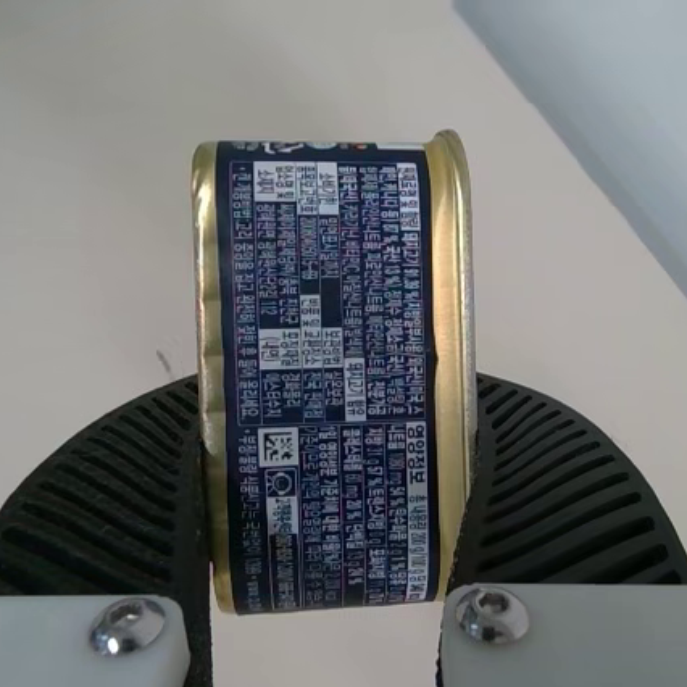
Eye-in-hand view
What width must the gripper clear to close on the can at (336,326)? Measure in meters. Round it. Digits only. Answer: 0.04
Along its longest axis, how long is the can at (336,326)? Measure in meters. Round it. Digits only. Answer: 0.08
